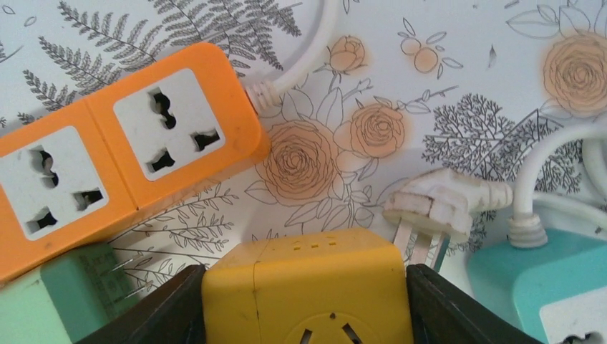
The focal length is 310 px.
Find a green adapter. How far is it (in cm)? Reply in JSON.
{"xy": [64, 297], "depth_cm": 11.7}
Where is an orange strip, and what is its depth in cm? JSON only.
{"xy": [122, 150], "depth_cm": 11.6}
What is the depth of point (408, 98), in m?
0.15
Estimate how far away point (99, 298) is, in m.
0.12
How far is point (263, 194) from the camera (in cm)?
14.6
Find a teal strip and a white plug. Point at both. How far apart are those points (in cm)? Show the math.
Teal strip: pixel (551, 279), depth ≈ 11.0 cm
White plug: pixel (436, 204), depth ≈ 11.4 cm
Offset in the image plane ≈ 4.8 cm
Depth offset = 11.4 - 11.0 = 0.4 cm
Distance = sqrt(offset in the image plane^2 + depth offset^2) = sqrt(4.8^2 + 0.4^2) = 4.8 cm
